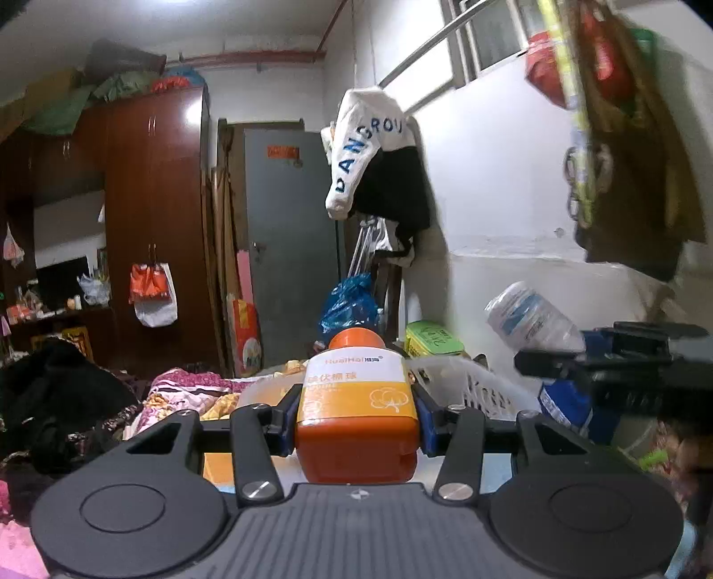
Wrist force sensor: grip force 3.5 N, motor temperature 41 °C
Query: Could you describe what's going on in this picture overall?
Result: A black gripper holds a bottle with an orange cap and label in a cluttered room. Behind it are a tall dark brown wardrobe, a grey door, piles of fabric and clothes hanging near a white wall. Another gripper at the right holds a whitish container.
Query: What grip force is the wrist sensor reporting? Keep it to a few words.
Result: 3.5 N
Query: Tell me the distance from the camera to the orange bottle at pixel (357,414). Measure in meters.
Result: 0.12
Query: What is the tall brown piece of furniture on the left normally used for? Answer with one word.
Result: Storage
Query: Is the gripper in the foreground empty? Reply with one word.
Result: No
